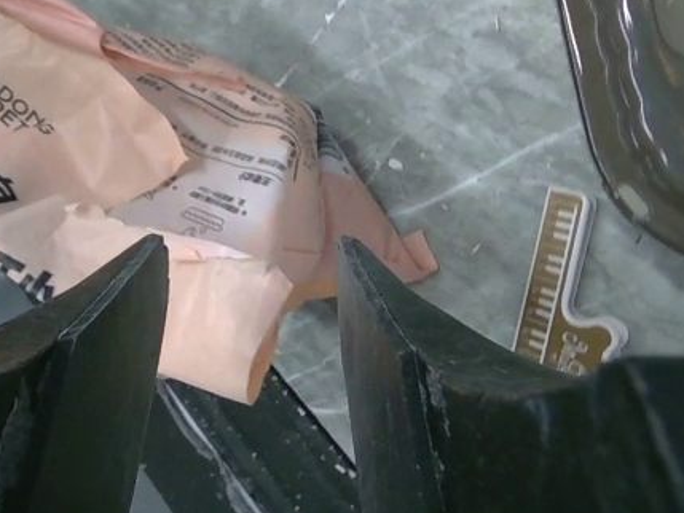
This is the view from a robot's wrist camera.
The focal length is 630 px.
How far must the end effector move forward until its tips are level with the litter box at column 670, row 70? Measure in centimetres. 7.2 cm
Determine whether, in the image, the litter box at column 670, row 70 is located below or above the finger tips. Above
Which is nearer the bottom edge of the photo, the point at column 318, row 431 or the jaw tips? The point at column 318, row 431
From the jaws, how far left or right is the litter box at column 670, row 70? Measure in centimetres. Right: 13.2 cm
